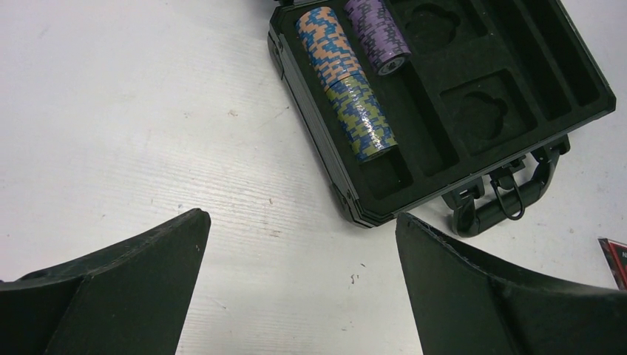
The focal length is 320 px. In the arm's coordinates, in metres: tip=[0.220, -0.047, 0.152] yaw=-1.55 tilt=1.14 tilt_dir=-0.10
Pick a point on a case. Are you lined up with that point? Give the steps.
Case: pixel (499, 86)
Where the gripper would land, going straight down: (269, 237)
Gap right in the image ≈ 0.227 m
Gap up in the image ≈ 0.155 m
Image right, in the arm's axes = (cos(yaw), sin(yaw)) = (cos(-1.55), sin(-1.55)) = (0.021, -1.000)
Image up, in the arm's axes = (-sin(yaw), cos(yaw)) = (1.000, 0.021)
Move = gap right * image right + gap up * image up = 0.227 * (0.021, -1.000) + 0.155 * (1.000, 0.021) = (0.160, -0.224) m
Target = tip + move = (0.220, -0.047) + (0.160, -0.224) = (0.380, -0.271) m
Distance to move = sqrt(0.160^2 + (-0.224)^2) = 0.275 m
Lined up (within 0.02 m)? 0.275 >= 0.02, so no
